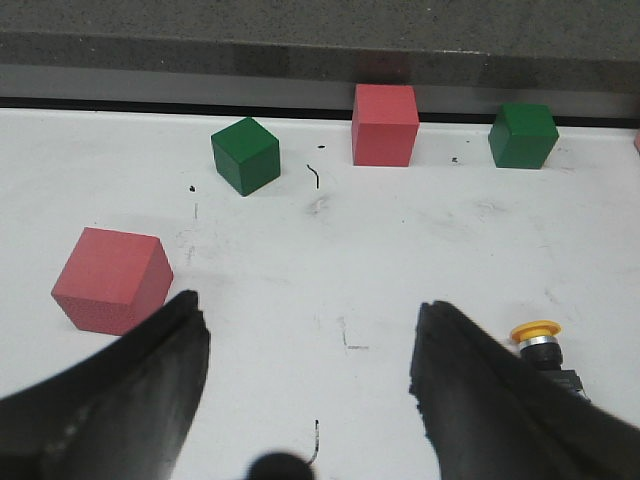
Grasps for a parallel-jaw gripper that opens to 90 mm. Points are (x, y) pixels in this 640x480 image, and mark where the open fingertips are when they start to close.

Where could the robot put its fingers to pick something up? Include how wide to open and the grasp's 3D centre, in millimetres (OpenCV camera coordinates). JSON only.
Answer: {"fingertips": [[57, 316], [172, 280]], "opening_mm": 85, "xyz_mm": [-156, 61, 379]}

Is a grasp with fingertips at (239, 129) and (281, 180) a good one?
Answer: Yes

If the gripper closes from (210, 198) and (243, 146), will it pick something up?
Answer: No

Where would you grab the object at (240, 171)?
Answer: [[202, 162], [291, 159]]

